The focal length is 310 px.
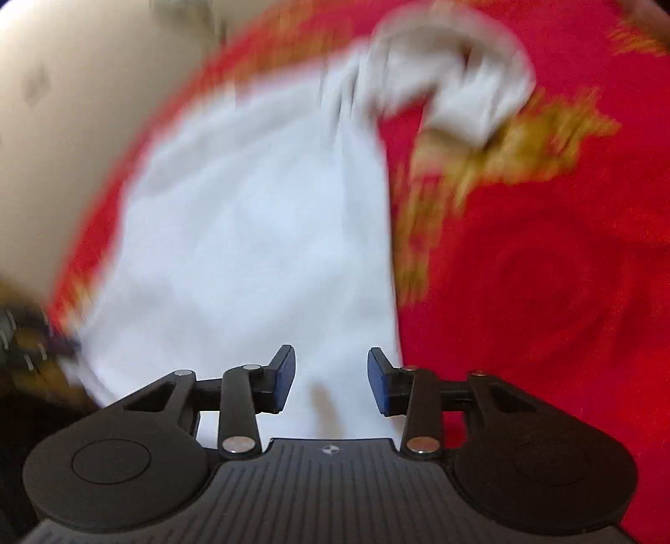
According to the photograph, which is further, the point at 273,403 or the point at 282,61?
the point at 282,61

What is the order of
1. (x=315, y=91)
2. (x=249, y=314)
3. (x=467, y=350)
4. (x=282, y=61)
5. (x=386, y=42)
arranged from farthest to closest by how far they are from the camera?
1. (x=282, y=61)
2. (x=315, y=91)
3. (x=386, y=42)
4. (x=249, y=314)
5. (x=467, y=350)

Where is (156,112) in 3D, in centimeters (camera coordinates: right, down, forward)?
(-109.5, -104.9, 154.3)

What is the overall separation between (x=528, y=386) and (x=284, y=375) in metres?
0.141

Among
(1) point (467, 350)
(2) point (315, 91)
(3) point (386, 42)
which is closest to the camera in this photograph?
(1) point (467, 350)

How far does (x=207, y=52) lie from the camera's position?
5.635 ft

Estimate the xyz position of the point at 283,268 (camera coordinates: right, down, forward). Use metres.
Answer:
(-0.039, -0.009, 0.251)

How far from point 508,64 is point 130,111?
195.2 centimetres

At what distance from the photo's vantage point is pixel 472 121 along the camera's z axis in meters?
0.225

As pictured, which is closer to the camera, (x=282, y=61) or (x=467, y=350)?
(x=467, y=350)

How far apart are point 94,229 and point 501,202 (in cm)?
74.4

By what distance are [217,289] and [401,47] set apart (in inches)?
12.81

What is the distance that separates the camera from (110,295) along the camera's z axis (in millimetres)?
369

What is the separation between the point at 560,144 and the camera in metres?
0.205

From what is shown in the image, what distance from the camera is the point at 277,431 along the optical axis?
0.639ft

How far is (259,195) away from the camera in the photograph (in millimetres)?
306

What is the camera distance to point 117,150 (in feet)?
4.501

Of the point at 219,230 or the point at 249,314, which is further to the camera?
the point at 219,230

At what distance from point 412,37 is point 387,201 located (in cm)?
21.4

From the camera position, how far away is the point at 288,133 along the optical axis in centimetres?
33.6

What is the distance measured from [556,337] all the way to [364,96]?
0.923ft

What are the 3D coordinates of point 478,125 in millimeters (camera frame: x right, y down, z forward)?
(126, -132, 224)

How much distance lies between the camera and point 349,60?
40.0cm
